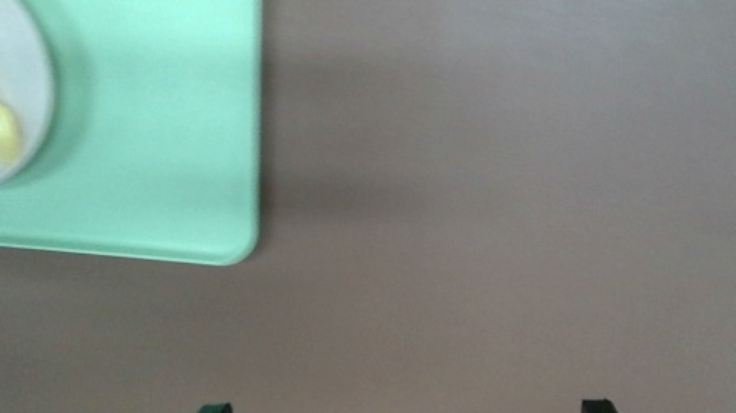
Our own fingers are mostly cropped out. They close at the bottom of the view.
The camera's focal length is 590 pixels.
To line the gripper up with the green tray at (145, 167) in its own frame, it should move 24.2 centimetres left and 4.5 centimetres up.
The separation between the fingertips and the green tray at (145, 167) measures 42.2 centimetres.
